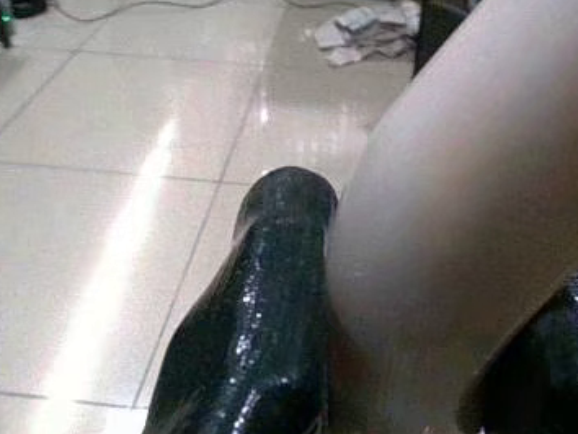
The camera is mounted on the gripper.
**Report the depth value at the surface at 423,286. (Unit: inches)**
2.4 inches.

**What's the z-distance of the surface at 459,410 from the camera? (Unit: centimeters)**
7.3 centimeters.

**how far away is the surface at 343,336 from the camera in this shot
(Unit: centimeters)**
6.9 centimeters.

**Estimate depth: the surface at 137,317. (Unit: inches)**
42.7 inches.

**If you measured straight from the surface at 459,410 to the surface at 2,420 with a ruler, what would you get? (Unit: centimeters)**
100.5 centimeters.

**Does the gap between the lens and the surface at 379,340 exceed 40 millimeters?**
Yes.

